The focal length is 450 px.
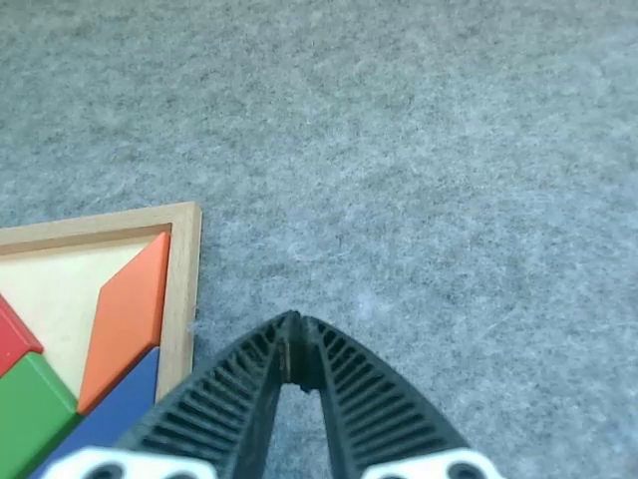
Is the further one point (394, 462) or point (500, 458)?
point (500, 458)

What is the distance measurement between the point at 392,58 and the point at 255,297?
0.144 meters

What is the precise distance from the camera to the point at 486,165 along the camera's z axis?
0.197 m

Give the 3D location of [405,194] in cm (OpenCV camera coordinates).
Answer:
(3.2, -2.0, 19.5)

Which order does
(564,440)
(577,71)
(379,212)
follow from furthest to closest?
(577,71)
(379,212)
(564,440)

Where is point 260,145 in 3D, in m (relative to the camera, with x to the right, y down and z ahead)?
(-0.035, -0.046, 0.220)

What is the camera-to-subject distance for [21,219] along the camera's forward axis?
22.0cm

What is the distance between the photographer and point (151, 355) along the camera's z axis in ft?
0.552

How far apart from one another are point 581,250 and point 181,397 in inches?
5.98

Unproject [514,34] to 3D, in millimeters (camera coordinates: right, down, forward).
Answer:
(93, -105, 231)

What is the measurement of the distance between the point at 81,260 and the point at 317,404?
0.407ft

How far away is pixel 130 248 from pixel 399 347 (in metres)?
0.124

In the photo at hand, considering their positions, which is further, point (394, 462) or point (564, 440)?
point (564, 440)

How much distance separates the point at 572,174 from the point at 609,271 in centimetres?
4.5

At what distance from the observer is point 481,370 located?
0.157m

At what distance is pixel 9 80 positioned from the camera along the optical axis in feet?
0.894

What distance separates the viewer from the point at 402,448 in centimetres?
8.2

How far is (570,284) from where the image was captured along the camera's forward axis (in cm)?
16.7

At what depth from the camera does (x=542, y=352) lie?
15.7cm

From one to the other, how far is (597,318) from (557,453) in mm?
49

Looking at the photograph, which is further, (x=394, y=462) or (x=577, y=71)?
(x=577, y=71)

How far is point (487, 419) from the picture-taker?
0.150 meters

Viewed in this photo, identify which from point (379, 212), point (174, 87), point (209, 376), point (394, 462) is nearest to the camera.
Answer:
point (394, 462)
